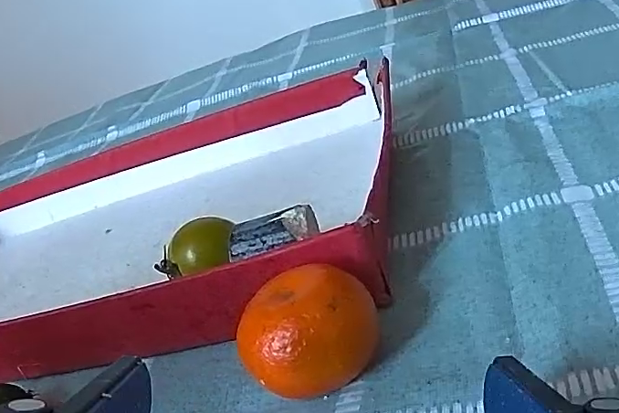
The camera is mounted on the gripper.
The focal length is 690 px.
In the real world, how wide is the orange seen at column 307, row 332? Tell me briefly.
Maybe 0.04 m.
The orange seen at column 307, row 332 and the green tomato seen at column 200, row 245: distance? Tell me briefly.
About 0.09 m apart.
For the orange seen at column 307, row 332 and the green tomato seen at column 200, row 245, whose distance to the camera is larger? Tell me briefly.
Looks like the green tomato.
